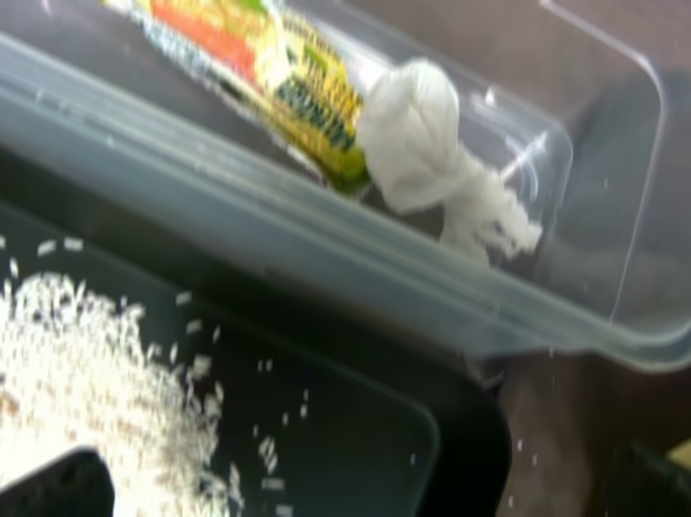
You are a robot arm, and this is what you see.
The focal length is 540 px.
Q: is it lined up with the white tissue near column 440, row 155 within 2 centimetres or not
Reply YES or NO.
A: NO
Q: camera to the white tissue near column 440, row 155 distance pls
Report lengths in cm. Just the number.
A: 19.4
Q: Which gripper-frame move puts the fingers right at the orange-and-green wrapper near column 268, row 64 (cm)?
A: 3.6 to the left / 5.8 up / 17.3 forward
